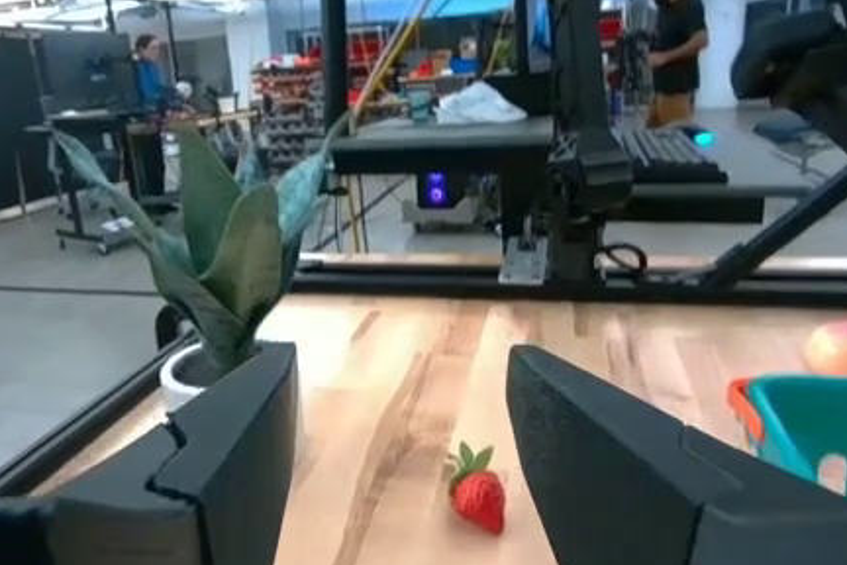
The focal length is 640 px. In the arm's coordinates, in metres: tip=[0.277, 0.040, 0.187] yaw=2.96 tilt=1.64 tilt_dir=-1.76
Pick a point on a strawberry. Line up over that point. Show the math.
Strawberry: pixel (477, 491)
Spot straight below the gripper: below the image
Gap right in the image ~ 0.052 m
Gap up in the image ~ 0.234 m
Image right, in the arm's axes = (cos(yaw), sin(yaw)) = (cos(2.96), sin(2.96)) = (-0.984, 0.181)
Image up, in the arm's axes = (-sin(yaw), cos(yaw)) = (-0.181, -0.984)
Move = gap right * image right + gap up * image up = 0.052 * (-0.984, 0.181) + 0.234 * (-0.181, -0.984) = (-0.094, -0.221) m
Target = tip + move = (0.277, 0.040) + (-0.094, -0.221) = (0.183, -0.181) m
Length of the move = sqrt((-0.094)**2 + (-0.221)**2) = 0.240 m
Lined up to begin with (within 0.02 m)? 0.240 >= 0.02, so no
